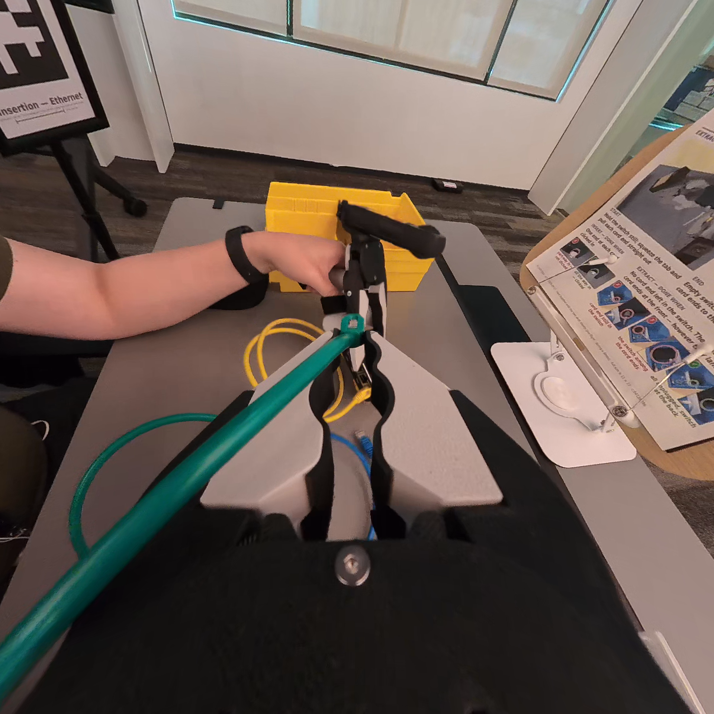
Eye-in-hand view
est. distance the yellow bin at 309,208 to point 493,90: 2867 mm
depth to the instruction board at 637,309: 331 mm
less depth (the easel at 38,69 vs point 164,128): the easel at 38,69
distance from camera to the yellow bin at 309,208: 619 mm
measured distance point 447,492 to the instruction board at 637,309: 402 mm
